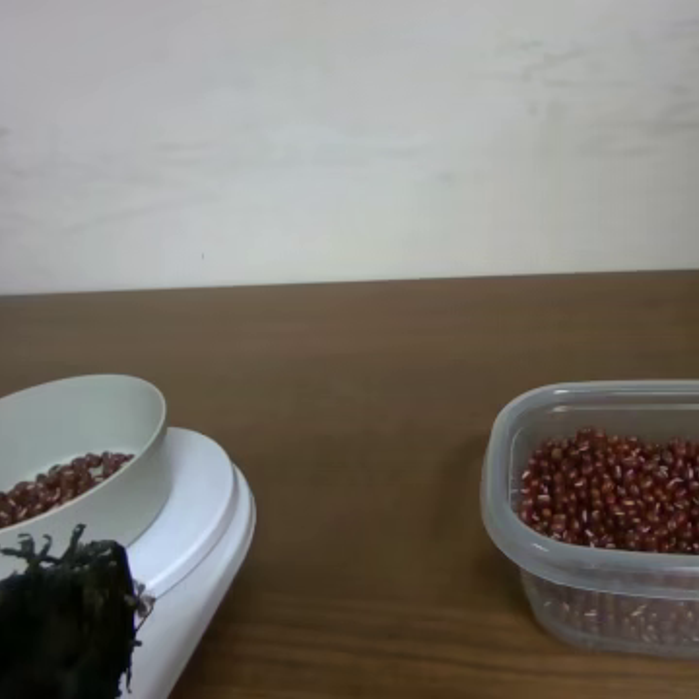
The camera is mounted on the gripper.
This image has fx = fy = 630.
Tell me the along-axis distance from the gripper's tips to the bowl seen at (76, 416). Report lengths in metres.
0.224
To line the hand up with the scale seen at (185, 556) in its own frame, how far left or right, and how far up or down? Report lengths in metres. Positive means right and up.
(-0.121, -0.136)
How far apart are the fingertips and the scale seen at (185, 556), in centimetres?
23.6
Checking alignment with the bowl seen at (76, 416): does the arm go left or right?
left
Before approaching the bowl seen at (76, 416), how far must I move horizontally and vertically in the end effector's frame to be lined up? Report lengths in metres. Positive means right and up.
(-0.203, -0.105)
